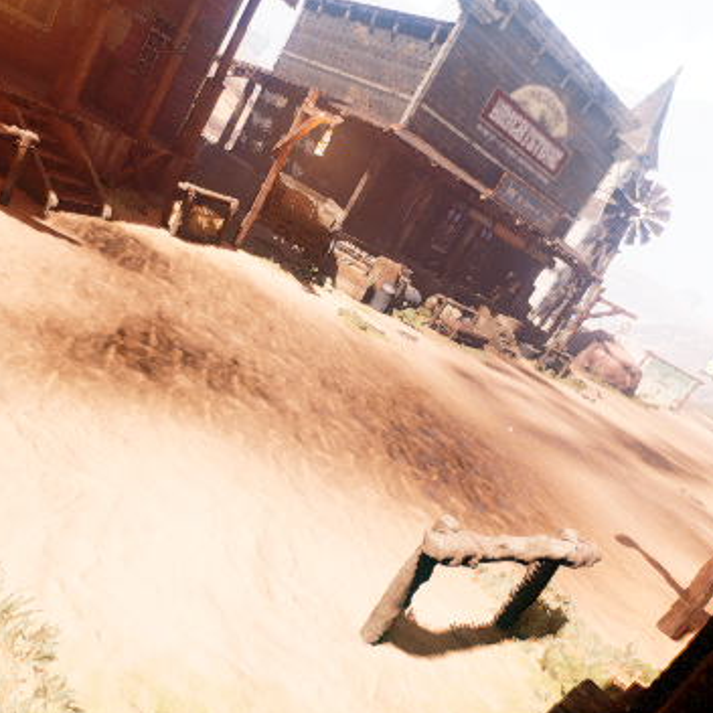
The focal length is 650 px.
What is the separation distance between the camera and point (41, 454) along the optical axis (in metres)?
3.72

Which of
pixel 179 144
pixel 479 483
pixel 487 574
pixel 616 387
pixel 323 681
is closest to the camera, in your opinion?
pixel 323 681

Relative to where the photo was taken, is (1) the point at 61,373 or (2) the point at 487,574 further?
(2) the point at 487,574

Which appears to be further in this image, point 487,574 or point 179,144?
point 179,144

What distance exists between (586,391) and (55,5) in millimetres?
20328

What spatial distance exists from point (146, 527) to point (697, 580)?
5.57 meters

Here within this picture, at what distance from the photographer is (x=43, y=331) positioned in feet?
16.9

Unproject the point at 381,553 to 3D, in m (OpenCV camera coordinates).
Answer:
(0.17, 1.51, 5.03)

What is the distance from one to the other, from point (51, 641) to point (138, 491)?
4.41ft

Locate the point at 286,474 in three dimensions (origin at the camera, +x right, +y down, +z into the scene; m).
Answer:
(-0.59, 0.96, 5.27)

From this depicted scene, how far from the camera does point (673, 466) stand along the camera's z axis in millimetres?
18486

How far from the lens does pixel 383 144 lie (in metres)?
16.6

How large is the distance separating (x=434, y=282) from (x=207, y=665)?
58.5 feet

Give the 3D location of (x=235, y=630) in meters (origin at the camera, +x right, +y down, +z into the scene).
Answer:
(-0.64, 1.43, 3.36)

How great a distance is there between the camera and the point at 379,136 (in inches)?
644

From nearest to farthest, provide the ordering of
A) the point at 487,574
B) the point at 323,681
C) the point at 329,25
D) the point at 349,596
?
the point at 323,681, the point at 349,596, the point at 487,574, the point at 329,25

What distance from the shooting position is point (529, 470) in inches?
385

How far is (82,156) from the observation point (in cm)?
939

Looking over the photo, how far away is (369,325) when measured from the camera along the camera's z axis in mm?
12913

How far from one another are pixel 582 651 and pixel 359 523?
199 cm

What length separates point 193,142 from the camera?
43.9 feet

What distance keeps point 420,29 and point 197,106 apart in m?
9.00

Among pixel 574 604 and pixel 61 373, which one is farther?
pixel 574 604
